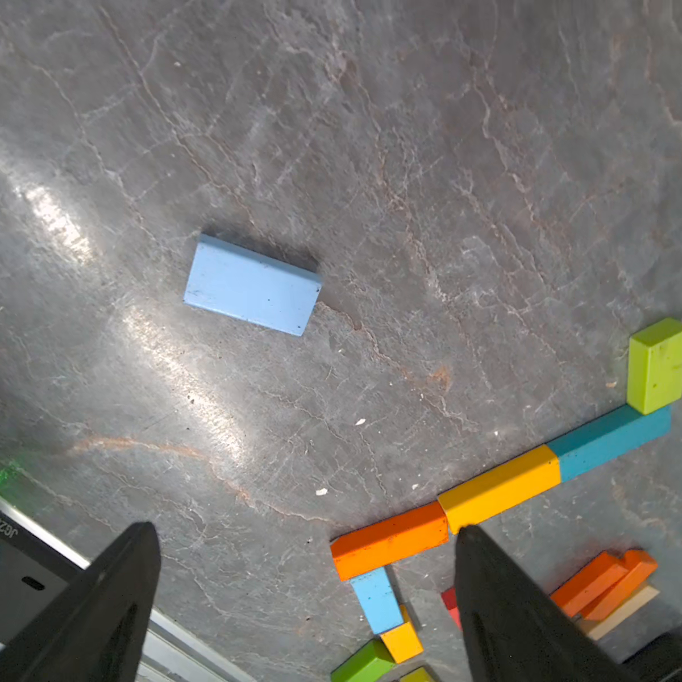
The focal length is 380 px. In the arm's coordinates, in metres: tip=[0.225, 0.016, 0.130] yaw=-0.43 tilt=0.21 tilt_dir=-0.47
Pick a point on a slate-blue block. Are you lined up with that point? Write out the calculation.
Slate-blue block: at (242, 285)
Going straight down, the gripper lands at: (253, 324)
Gap right in the image ~ -0.004 m
Gap up in the image ~ 0.026 m
Image right, in the arm's axes = (cos(yaw), sin(yaw)) = (cos(-0.43), sin(-0.43)) = (0.909, -0.417)
Image up, in the arm's axes = (-sin(yaw), cos(yaw)) = (0.417, 0.909)
Move = gap right * image right + gap up * image up = -0.004 * (0.909, -0.417) + 0.026 * (0.417, 0.909) = (0.007, 0.025) m
Goal = tip + move = (0.225, 0.016) + (0.007, 0.025) = (0.232, 0.041) m
Distance to move = sqrt(0.007**2 + 0.025**2) = 0.026 m
Lined up (within 0.02 m)? 0.026 >= 0.02, so no
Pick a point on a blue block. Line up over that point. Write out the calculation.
Blue block: at (371, 586)
Going straight down, the gripper lands at: (253, 324)
Gap right in the image ~ 0.076 m
Gap up in the image ~ -0.217 m
Image right, in the arm's axes = (cos(yaw), sin(yaw)) = (cos(-0.43), sin(-0.43)) = (0.909, -0.417)
Image up, in the arm's axes = (-sin(yaw), cos(yaw)) = (0.417, 0.909)
Move = gap right * image right + gap up * image up = 0.076 * (0.909, -0.417) + (-0.217) * (0.417, 0.909) = (-0.021, -0.229) m
Goal = tip + move = (0.225, 0.016) + (-0.021, -0.229) = (0.204, -0.213) m
Distance to move = sqrt((-0.021)**2 + (-0.229)**2) = 0.230 m
Lined up before moving (within 0.02 m)? 0.230 >= 0.02, so no
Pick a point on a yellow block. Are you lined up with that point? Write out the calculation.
Yellow block: at (519, 479)
Going straight down, the gripper lands at: (253, 324)
Gap right in the image ~ 0.183 m
Gap up in the image ~ -0.130 m
Image right, in the arm's axes = (cos(yaw), sin(yaw)) = (cos(-0.43), sin(-0.43)) = (0.909, -0.417)
Image up, in the arm's axes = (-sin(yaw), cos(yaw)) = (0.417, 0.909)
Move = gap right * image right + gap up * image up = 0.183 * (0.909, -0.417) + (-0.130) * (0.417, 0.909) = (0.112, -0.194) m
Goal = tip + move = (0.225, 0.016) + (0.112, -0.194) = (0.337, -0.178) m
Distance to move = sqrt(0.112**2 + (-0.194)**2) = 0.224 m
Lined up (within 0.02 m)? 0.224 >= 0.02, so no
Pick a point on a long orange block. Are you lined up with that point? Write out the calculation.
Long orange block: at (402, 536)
Going straight down, the gripper lands at: (253, 324)
Gap right in the image ~ 0.096 m
Gap up in the image ~ -0.166 m
Image right, in the arm's axes = (cos(yaw), sin(yaw)) = (cos(-0.43), sin(-0.43)) = (0.909, -0.417)
Image up, in the arm's axes = (-sin(yaw), cos(yaw)) = (0.417, 0.909)
Move = gap right * image right + gap up * image up = 0.096 * (0.909, -0.417) + (-0.166) * (0.417, 0.909) = (0.018, -0.191) m
Goal = tip + move = (0.225, 0.016) + (0.018, -0.191) = (0.243, -0.175) m
Distance to move = sqrt(0.018**2 + (-0.191)**2) = 0.192 m
Lined up (within 0.02 m)? 0.192 >= 0.02, so no
